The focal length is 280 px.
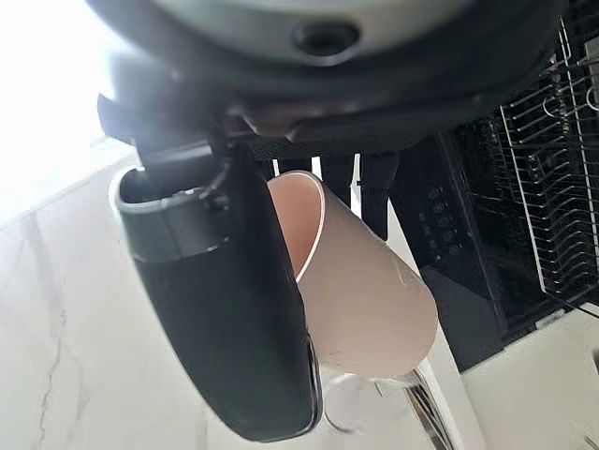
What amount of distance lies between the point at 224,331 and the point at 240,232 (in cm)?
2.3

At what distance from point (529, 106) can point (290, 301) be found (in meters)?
0.473

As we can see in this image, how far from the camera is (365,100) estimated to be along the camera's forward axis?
0.048 metres

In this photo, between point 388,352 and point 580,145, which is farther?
point 580,145

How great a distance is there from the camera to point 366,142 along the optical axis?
3.16 inches

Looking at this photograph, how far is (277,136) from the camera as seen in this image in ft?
0.184

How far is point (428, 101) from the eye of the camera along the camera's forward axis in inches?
1.92

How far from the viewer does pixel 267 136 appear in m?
0.056

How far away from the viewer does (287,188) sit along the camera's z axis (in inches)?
5.73

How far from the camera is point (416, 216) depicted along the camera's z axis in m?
0.384

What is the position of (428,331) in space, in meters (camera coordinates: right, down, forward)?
(0.072, 0.054, 0.158)

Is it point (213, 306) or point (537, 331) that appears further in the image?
point (537, 331)

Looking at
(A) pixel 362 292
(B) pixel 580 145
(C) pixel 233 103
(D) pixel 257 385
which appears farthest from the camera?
(B) pixel 580 145

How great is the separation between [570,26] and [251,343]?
0.551 m

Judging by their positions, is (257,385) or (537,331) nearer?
(257,385)

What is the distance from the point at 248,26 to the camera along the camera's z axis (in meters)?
0.040

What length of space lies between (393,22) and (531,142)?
18.70 inches

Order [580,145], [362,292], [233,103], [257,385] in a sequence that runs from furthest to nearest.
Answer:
[580,145] > [362,292] > [257,385] > [233,103]

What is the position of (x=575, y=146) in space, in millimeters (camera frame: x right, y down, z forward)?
(389, -123, 393)

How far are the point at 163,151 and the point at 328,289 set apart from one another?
0.249 feet

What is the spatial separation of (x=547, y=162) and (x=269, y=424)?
50.4 centimetres

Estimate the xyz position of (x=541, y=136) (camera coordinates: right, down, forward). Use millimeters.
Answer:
(334, -135, 387)

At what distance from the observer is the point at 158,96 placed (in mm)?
47
